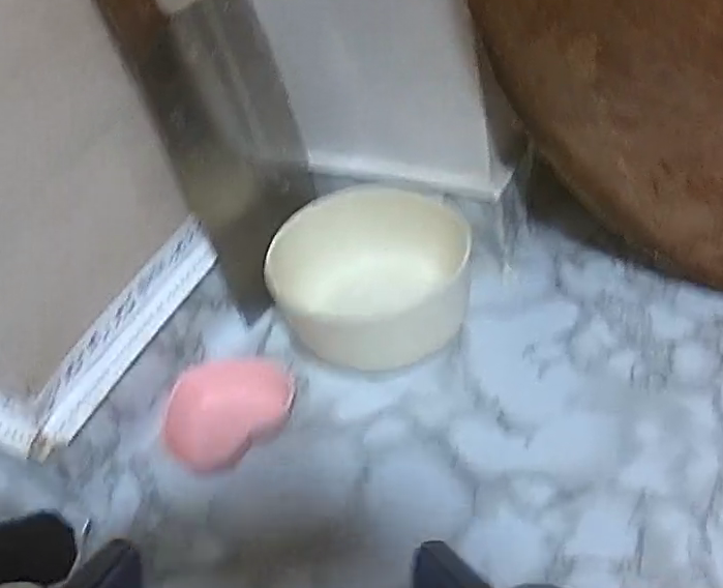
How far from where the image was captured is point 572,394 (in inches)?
15.87

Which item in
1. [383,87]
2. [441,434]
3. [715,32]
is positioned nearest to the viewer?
[715,32]

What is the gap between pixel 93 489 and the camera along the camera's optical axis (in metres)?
0.391

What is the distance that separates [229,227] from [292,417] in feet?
0.383

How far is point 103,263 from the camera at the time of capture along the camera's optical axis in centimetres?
39.2

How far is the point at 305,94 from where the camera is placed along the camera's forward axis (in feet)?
1.544

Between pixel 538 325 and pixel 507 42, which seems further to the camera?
pixel 538 325

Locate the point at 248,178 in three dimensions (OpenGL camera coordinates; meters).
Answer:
(-0.066, 0.069, -0.451)

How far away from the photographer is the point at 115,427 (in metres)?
0.402

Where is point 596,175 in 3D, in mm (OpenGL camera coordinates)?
(128, 66, -403)

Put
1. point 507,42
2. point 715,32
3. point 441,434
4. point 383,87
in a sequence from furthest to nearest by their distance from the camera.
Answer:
point 383,87 > point 441,434 > point 507,42 > point 715,32

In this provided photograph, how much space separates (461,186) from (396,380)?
0.400 feet

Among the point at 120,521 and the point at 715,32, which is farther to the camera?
the point at 120,521

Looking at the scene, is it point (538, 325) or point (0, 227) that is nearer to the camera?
point (0, 227)

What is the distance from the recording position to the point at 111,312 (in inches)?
15.81

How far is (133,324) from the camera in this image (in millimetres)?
414

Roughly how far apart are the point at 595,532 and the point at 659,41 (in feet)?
0.761

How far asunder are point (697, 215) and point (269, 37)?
10.58 inches

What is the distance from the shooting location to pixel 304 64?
456mm

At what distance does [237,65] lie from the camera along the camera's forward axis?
42.0 centimetres

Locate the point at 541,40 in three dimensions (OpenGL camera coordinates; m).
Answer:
(0.089, 0.124, -0.358)

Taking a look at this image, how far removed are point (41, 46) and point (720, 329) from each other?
0.391m

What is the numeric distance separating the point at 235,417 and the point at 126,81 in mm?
191
